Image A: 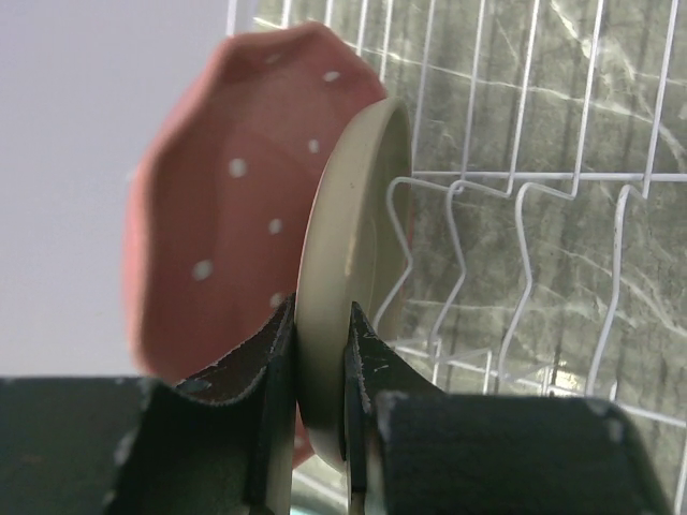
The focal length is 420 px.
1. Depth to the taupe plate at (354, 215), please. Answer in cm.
10.0 centimetres
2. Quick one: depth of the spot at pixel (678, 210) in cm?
20.6 centimetres
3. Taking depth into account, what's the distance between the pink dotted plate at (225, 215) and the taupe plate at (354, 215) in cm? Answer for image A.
6.8 centimetres
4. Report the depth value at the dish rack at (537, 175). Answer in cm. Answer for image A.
24.2 centimetres
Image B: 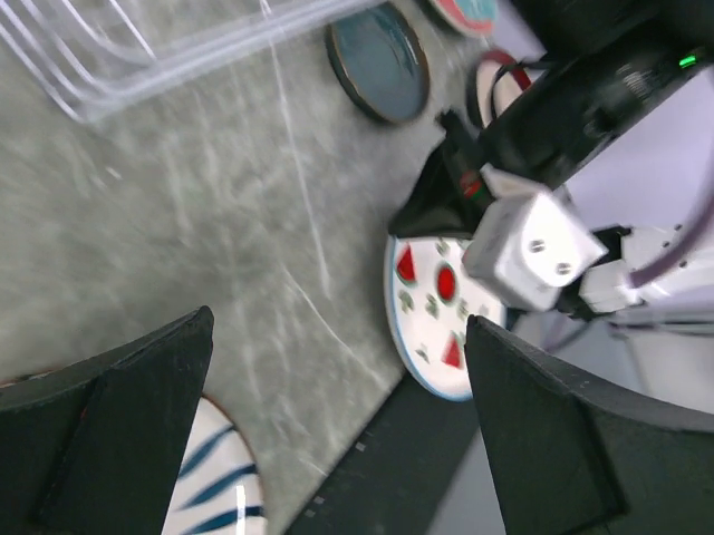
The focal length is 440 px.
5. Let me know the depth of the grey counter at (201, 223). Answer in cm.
29.1 centimetres
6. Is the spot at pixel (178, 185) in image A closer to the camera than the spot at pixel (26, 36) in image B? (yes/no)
Yes
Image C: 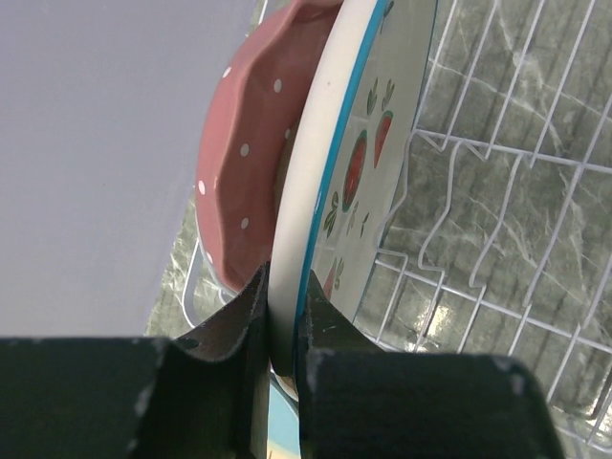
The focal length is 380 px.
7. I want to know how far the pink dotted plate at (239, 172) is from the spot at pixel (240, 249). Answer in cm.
4.1 centimetres
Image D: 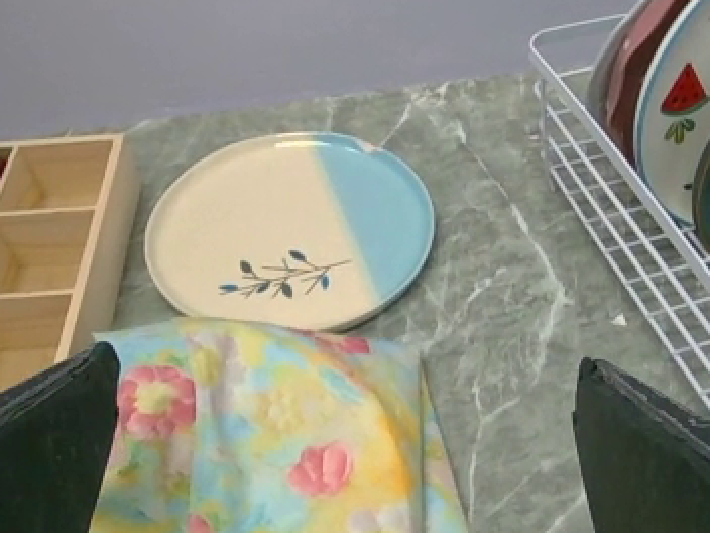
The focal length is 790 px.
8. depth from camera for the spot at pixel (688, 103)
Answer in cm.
49.4 centimetres
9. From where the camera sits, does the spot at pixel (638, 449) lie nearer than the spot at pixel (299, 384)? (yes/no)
Yes
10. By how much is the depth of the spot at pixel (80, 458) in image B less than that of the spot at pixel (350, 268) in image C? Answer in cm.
16.7 centimetres
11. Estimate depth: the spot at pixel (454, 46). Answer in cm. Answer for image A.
26.7 centimetres
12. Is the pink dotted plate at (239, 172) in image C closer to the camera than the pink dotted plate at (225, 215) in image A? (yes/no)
No
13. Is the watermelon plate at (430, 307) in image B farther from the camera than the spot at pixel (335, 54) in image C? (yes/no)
Yes
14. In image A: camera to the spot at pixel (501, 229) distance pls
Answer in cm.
25.2 centimetres
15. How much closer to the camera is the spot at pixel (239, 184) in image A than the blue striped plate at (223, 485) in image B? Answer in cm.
10.9 centimetres
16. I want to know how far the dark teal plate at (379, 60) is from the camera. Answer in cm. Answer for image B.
43.8 centimetres
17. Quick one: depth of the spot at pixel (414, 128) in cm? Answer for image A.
28.2 centimetres
